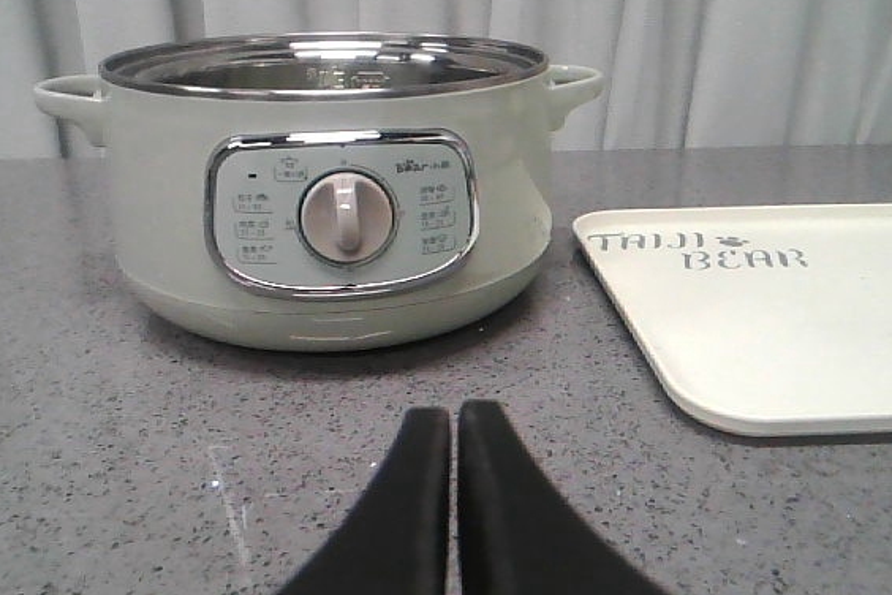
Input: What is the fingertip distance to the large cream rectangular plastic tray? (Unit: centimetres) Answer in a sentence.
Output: From the end effector fingertips to the large cream rectangular plastic tray it is 34.6 cm.
